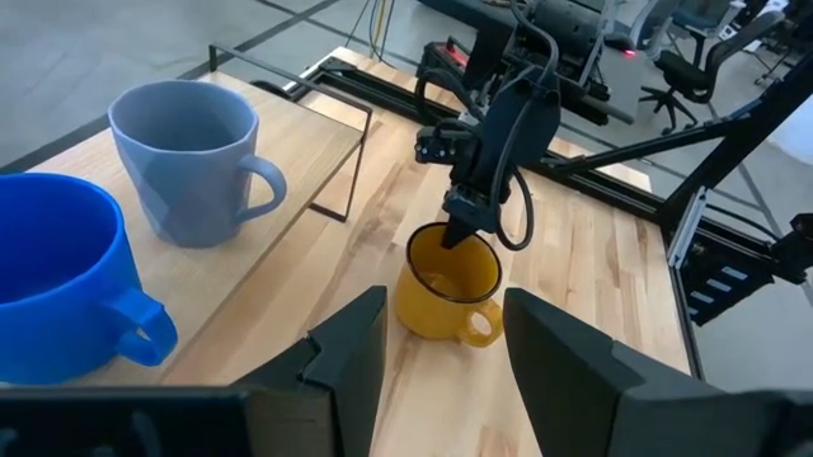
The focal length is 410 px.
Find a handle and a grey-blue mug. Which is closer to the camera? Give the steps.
Handle: at (142, 311), depth ≈ 19.1 cm
Grey-blue mug: at (184, 125), depth ≈ 29.4 cm
Comparison: 19.1 < 29.4
Closer: handle
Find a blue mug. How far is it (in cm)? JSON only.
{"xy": [78, 310], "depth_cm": 18.6}
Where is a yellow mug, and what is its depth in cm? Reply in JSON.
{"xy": [450, 278], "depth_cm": 54.7}
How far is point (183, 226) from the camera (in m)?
0.289
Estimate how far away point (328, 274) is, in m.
0.537
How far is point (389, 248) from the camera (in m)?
0.607
